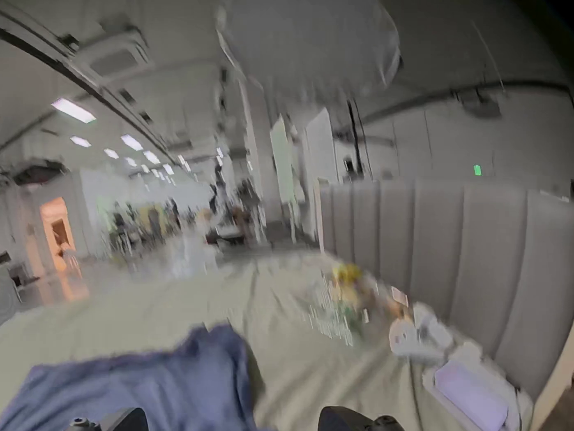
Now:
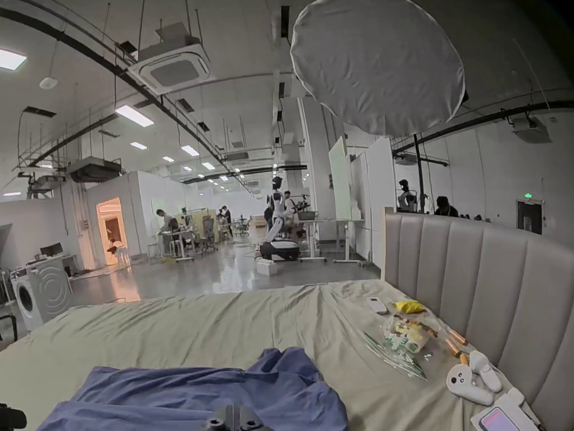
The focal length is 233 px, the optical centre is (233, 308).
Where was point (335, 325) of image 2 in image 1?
[267, 298]
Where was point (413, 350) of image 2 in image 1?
[349, 314]
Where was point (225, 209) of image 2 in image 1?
[171, 202]
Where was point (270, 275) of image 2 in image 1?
[218, 263]
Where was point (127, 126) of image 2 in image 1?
[68, 123]
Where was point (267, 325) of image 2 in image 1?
[200, 306]
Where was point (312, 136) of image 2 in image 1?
[254, 120]
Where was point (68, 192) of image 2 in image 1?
[12, 196]
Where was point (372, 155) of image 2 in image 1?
[311, 134]
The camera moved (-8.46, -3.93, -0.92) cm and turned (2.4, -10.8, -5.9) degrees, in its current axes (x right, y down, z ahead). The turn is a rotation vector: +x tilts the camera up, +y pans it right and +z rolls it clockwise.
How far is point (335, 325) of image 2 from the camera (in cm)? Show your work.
In image 1: (267, 298)
Lens distortion: too large to triangulate
Estimated depth ≈ 71.2 cm
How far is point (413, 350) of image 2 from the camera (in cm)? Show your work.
In image 1: (349, 314)
Lens distortion: too large to triangulate
Estimated depth ≈ 47.4 cm
